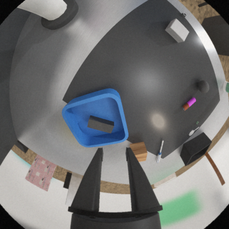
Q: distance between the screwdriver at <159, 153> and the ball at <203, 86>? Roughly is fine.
0.27 m
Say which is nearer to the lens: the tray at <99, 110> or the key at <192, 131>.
The tray
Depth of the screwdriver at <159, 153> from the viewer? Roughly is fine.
0.29 m
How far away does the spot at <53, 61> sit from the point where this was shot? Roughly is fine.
0.14 m
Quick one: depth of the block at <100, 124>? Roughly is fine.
0.20 m
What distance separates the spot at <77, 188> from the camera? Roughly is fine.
0.82 m
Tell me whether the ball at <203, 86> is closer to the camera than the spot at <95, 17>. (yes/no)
No
